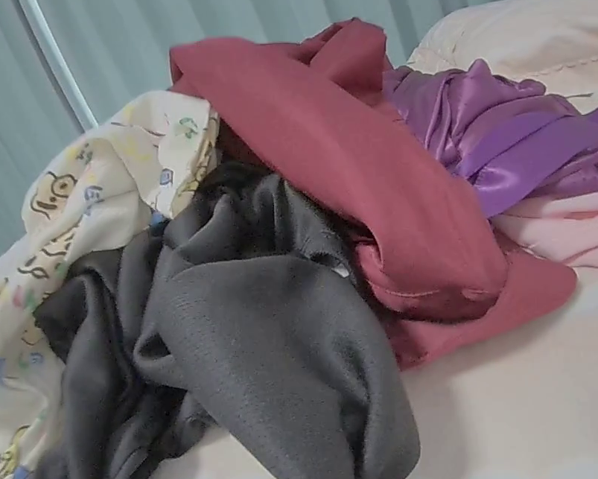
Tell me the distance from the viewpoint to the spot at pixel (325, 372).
~10.5 cm.

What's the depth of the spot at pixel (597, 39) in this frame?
~32.8 cm.

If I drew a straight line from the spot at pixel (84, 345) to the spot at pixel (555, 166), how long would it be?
~23.6 cm.

